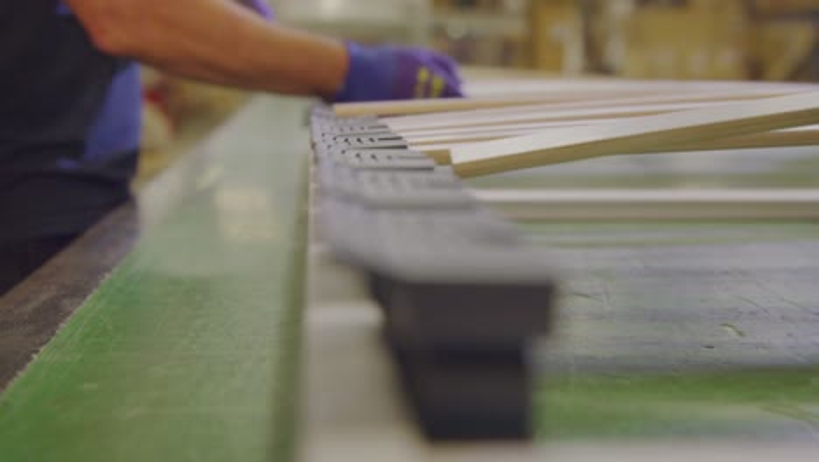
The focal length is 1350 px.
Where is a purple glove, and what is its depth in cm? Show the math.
Position in the image: (398, 74)
Edge pixels: (347, 74), (459, 77)
Size in pixels = sqrt((459 - 347)^2 + (77 - 74)^2) = 112 px
Actual size ≈ 15.1 cm
Distance from the camera = focal length * actual size / size in pixels = 1350 * 15.1 / 112 = 182.0 cm
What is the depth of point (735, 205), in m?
1.598
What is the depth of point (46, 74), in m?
1.800
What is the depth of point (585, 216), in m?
1.614
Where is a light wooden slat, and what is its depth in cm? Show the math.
Position in the image: (550, 97)
Edge pixels: (333, 107), (805, 86)
Size in pixels = sqrt((805 - 333)^2 + (107 - 86)^2) = 472 px
Actual size ≈ 61.0 cm
Distance from the camera = focal length * actual size / size in pixels = 1350 * 61.0 / 472 = 174.5 cm
